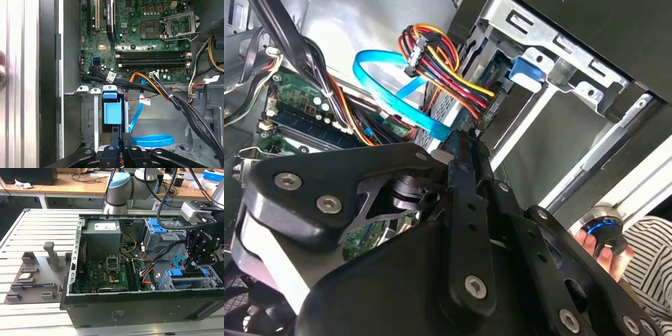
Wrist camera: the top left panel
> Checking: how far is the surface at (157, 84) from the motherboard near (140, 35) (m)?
0.124 m
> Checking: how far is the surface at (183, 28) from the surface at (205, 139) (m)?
0.230 m
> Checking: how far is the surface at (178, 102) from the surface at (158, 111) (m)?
0.084 m
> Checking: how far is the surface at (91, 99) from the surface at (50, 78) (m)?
0.174 m
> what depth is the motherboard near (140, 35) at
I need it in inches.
12.3 in
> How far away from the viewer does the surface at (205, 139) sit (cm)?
19.3 cm
